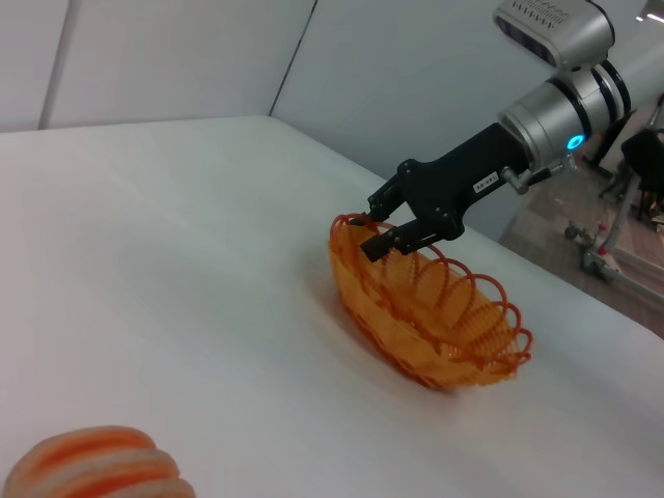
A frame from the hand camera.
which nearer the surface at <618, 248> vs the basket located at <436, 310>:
the basket located at <436, 310>
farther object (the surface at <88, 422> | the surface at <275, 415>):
the surface at <275, 415>
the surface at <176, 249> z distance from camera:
0.444 meters
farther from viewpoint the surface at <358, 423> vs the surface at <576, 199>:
the surface at <576, 199>
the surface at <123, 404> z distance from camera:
0.297 meters
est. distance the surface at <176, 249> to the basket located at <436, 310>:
0.215 meters
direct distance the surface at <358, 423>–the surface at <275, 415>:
0.052 meters
